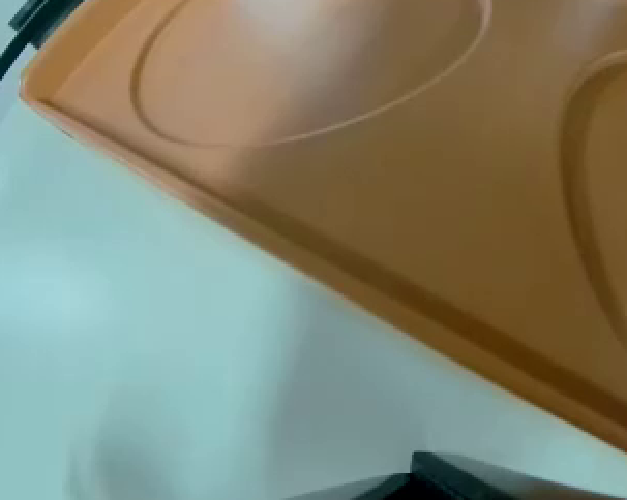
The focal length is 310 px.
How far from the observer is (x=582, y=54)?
4.3 centimetres

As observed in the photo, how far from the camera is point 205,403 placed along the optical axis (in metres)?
0.11

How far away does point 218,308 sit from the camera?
11.6 centimetres

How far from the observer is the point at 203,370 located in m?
0.11

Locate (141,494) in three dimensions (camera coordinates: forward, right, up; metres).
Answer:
(0.112, -0.084, -0.102)

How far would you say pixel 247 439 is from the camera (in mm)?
99

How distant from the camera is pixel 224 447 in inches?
4.02

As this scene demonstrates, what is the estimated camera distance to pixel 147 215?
147 mm

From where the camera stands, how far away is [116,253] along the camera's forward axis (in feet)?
0.50

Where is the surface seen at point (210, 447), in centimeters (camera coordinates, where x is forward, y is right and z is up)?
(10.5, -4.3, -7.2)

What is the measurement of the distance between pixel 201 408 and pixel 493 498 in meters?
0.10

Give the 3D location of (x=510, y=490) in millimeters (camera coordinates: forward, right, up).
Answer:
(54, 48, -62)

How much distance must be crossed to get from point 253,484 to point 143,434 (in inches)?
2.28

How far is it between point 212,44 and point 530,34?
0.07m

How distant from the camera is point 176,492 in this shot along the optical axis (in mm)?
106

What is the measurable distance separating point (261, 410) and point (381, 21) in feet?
0.37
